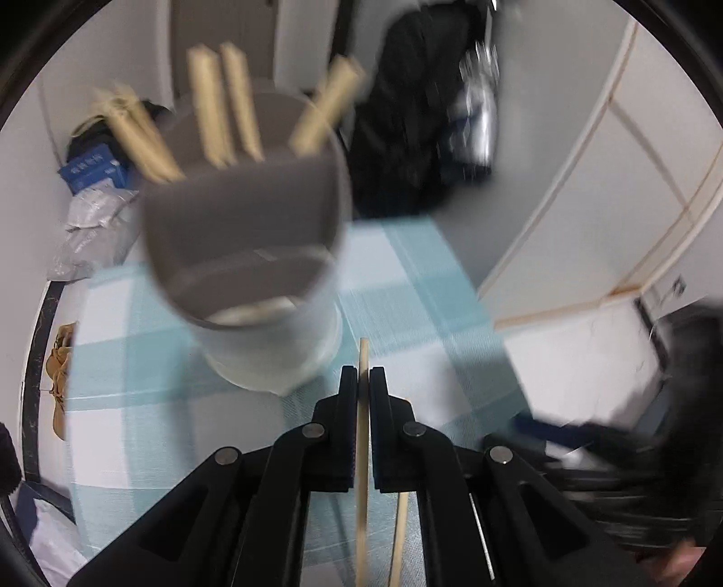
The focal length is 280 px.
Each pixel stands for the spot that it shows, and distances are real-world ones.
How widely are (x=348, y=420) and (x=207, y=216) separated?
139mm

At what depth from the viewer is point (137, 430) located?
156 mm

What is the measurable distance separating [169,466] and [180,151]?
0.721 ft

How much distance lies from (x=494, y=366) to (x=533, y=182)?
24.8 centimetres

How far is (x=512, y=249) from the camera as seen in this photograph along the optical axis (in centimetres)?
39.8

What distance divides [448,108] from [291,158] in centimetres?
30.3

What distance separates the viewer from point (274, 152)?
13.6 cm

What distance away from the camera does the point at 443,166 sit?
375 mm

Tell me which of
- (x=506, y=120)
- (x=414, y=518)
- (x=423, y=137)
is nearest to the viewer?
(x=414, y=518)

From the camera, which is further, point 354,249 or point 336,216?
point 354,249

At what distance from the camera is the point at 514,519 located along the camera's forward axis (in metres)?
0.040

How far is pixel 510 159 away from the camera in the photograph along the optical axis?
31.7 centimetres

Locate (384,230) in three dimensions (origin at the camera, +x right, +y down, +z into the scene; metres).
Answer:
(0.028, -0.092, 0.324)

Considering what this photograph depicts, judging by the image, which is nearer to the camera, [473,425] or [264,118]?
[264,118]

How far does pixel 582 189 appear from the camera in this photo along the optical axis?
0.976 ft

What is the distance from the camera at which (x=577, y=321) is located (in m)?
0.868

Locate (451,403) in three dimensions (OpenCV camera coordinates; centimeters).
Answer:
(7.6, 8.2, 21.8)

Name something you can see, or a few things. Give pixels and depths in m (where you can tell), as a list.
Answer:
- grey holder cup [252, 271]
- blue checked cloth [406, 279]: 0.286 m
